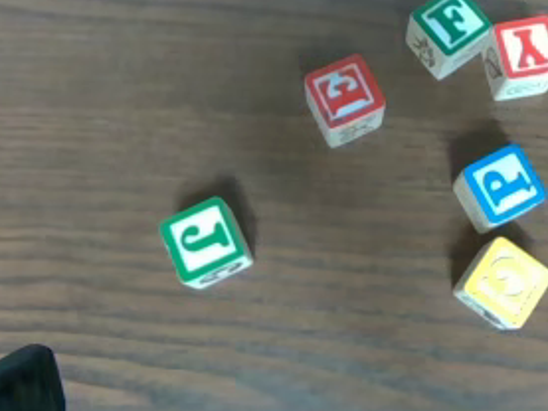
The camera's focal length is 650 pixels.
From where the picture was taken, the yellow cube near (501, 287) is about 283 mm away.
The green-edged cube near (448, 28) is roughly 38 mm across.
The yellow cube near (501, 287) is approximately 33 mm in width.
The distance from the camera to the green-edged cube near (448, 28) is 315 mm.
